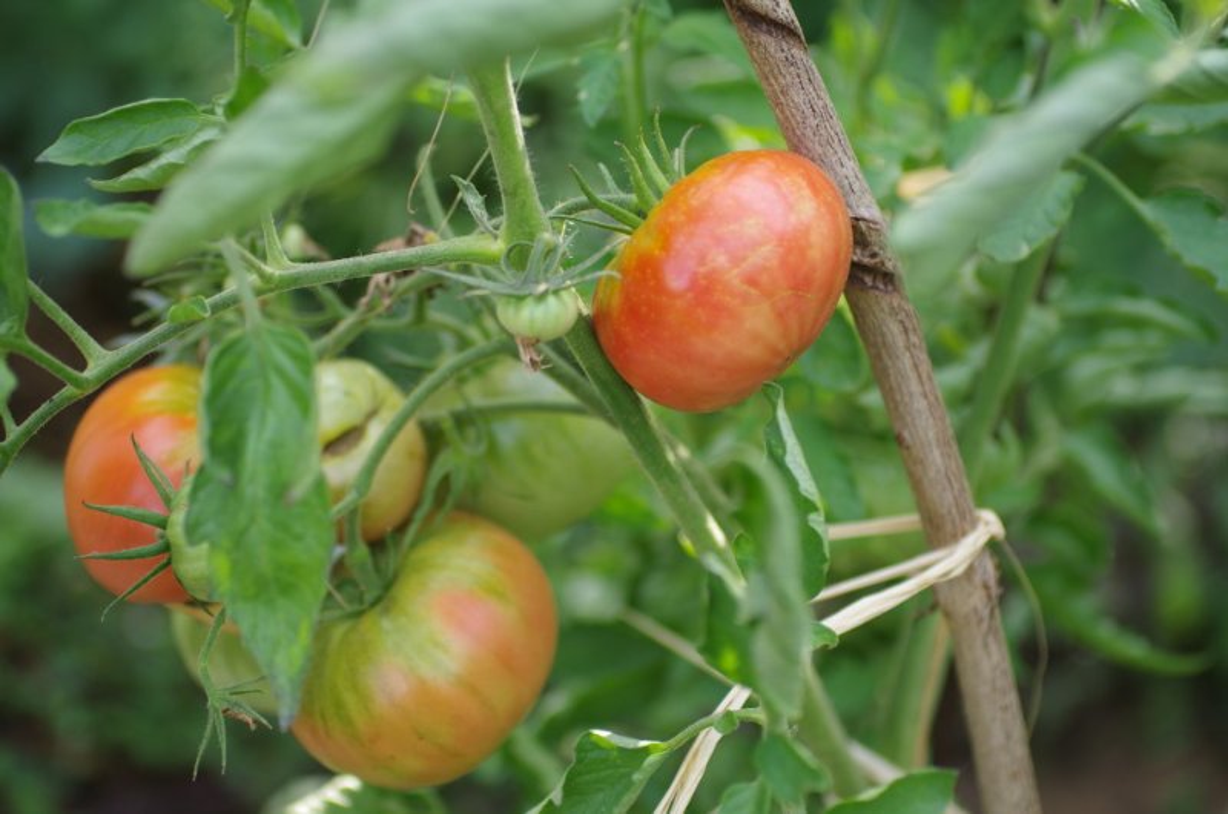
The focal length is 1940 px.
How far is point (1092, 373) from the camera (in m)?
0.711
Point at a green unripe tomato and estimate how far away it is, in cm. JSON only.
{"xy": [534, 453], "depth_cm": 56.5}
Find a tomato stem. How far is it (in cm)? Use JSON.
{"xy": [580, 334], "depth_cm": 45.5}
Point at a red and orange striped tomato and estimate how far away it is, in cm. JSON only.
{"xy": [725, 280], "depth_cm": 42.7}
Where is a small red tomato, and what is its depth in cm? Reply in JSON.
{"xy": [433, 662], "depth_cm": 50.5}
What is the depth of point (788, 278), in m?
0.427
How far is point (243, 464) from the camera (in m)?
0.384
